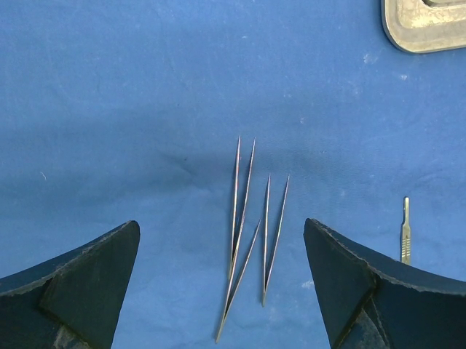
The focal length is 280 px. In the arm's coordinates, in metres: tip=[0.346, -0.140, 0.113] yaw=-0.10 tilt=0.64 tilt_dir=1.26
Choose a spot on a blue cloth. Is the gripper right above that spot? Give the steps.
Blue cloth: at (129, 98)
Where the gripper would land: (209, 182)
Error right in the picture: about -0.058 m
Error up in the picture: about 0.067 m
Picture right, in the arm's axes = (cos(yaw), sin(yaw)) = (cos(-0.10), sin(-0.10)) = (0.995, -0.100)
Picture up, in the arm's axes = (-sin(yaw), cos(yaw)) = (0.100, 0.995)
Move = error right * picture right + error up * picture up = -0.058 * (0.995, -0.100) + 0.067 * (0.100, 0.995) = (-0.051, 0.072) m
Goal = tip + move = (0.346, -0.140) + (-0.051, 0.072) = (0.295, -0.068) m
Distance to move = sqrt((-0.051)^2 + 0.072^2) = 0.088 m
Lined up (within 0.02 m)? 0.088 >= 0.02, so no
